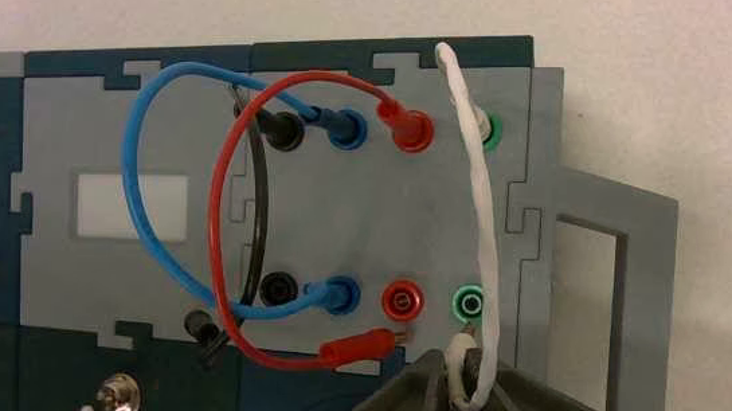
Not the length, the width: how wide is the empty red socket seen at x=402, y=298 (cm)? -> 1.5 centimeters
Say the depth of the toggle switches seen at x=117, y=396. [cm] -> 21.3 centimeters
